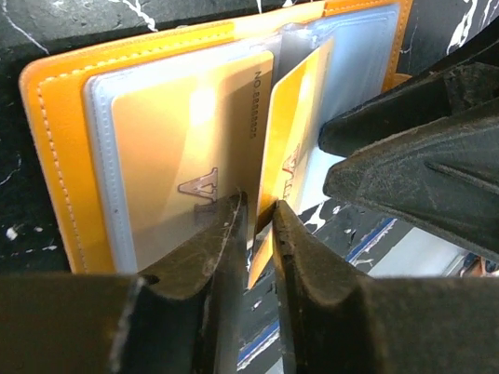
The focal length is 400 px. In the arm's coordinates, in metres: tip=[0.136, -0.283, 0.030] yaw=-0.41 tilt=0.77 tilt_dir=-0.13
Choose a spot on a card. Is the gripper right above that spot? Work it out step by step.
Card: at (193, 120)
Where the gripper would land: (257, 202)
Error right in the image ≈ -0.018 m
Error up in the image ≈ 0.042 m
Image right, in the arm's axes = (cos(yaw), sin(yaw)) = (cos(-0.41), sin(-0.41)) = (0.917, -0.399)
Image up, in the arm's axes = (-sin(yaw), cos(yaw)) = (0.399, 0.917)
Move = error right × image right + error up × image up = -0.018 × (0.917, -0.399) + 0.042 × (0.399, 0.917) = (0.000, 0.046) m
Target = tip + move = (0.136, -0.283) + (0.000, 0.046) = (0.136, -0.237) m
Distance to move = √(0.000² + 0.046²) = 0.046 m
Lined up (within 0.02 m)? 0.046 ≥ 0.02, so no
